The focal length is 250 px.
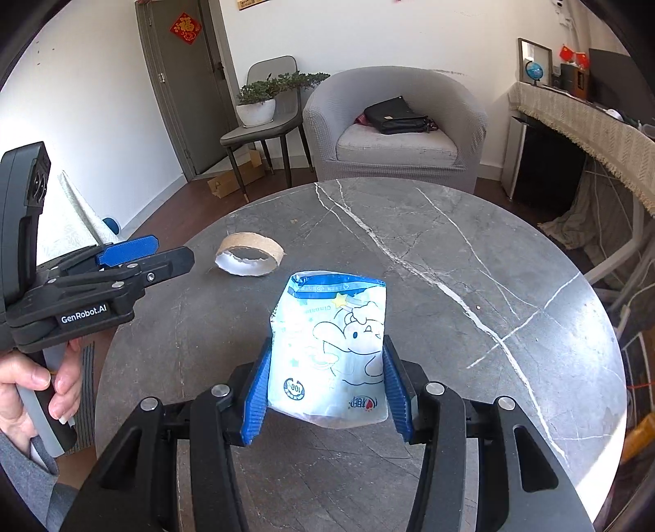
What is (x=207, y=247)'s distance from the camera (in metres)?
0.26

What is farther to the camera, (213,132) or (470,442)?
(213,132)

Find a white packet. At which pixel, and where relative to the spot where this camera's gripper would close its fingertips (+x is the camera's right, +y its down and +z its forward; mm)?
(332, 348), offset (1, -4, -20)

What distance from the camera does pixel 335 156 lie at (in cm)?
91.9

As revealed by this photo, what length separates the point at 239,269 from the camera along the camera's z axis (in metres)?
0.21

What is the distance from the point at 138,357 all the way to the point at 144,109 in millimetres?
2288

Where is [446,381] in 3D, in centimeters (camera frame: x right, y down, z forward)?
(7.2, 6.4, 13.1)

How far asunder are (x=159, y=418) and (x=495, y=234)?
284 millimetres

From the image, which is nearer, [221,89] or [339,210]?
[339,210]

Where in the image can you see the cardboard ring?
(249, 254)

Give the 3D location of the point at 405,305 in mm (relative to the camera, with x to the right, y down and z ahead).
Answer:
(56, 22, 174)

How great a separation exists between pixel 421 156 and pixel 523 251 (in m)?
0.78

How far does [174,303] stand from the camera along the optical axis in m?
0.21

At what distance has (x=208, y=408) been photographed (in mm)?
62

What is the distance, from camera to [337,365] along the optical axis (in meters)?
0.10

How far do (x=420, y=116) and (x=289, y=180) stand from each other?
736 mm

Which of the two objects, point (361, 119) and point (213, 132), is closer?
point (361, 119)

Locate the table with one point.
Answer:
(450,267)

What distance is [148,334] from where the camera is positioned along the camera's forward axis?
186 mm

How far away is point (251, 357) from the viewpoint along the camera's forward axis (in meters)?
0.16
